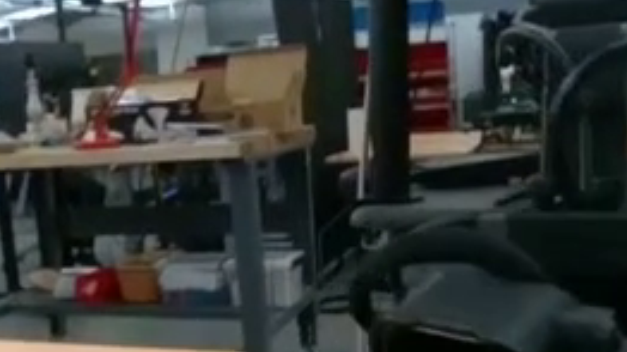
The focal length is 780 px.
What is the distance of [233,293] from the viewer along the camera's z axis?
262.3 cm

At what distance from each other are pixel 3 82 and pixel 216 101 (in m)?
1.10

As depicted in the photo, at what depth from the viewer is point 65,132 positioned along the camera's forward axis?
109.93 inches

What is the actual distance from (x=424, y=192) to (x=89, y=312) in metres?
2.05

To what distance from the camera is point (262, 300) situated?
2.53 m

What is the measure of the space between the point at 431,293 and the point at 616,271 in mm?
74

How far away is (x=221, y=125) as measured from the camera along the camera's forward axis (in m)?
2.54

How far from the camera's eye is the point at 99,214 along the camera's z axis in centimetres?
318.8

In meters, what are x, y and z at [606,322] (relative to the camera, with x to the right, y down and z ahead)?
(0.078, 0.040, 0.213)

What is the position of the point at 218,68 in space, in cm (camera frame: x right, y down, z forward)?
(-32.6, -35.9, 264.5)

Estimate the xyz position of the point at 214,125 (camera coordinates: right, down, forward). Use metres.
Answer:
(-0.329, -0.160, 2.534)

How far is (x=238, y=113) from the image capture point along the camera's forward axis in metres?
2.54

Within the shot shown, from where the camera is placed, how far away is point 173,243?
3.09 metres

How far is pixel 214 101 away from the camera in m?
2.57

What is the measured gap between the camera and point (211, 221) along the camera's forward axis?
287.8 centimetres
